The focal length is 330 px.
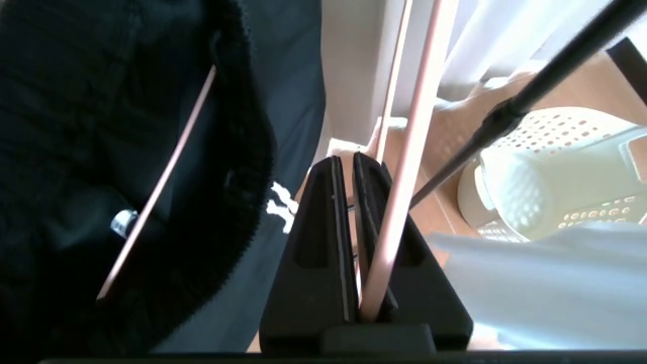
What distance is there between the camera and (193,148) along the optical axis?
0.215m

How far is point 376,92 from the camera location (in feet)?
2.628

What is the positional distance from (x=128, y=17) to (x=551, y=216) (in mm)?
1265

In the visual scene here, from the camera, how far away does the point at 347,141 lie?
114.3 centimetres

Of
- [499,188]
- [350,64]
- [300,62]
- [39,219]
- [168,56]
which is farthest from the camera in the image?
[499,188]

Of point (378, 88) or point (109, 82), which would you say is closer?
point (109, 82)

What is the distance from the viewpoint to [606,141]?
0.910 m

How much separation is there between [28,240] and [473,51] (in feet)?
3.312

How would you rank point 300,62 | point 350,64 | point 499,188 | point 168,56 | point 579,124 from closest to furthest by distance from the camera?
point 168,56
point 300,62
point 350,64
point 579,124
point 499,188

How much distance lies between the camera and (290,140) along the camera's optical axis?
1.071 ft

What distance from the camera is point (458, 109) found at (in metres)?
1.266

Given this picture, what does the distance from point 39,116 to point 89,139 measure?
2.4cm

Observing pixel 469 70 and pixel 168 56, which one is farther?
pixel 469 70

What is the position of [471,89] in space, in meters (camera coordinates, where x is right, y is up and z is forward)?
(0.530, 0.314, 1.156)

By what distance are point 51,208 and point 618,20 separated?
359 millimetres

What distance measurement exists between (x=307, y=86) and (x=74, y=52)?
0.681 feet

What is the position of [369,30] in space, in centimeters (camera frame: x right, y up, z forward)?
(8.8, 26.2, 58.5)

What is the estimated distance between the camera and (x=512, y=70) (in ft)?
3.603

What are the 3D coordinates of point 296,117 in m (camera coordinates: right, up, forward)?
(-0.022, 0.061, 0.326)

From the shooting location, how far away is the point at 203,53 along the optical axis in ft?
0.681

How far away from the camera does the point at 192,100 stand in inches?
8.15

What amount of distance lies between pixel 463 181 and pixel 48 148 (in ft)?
3.581

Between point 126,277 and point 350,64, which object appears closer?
point 126,277
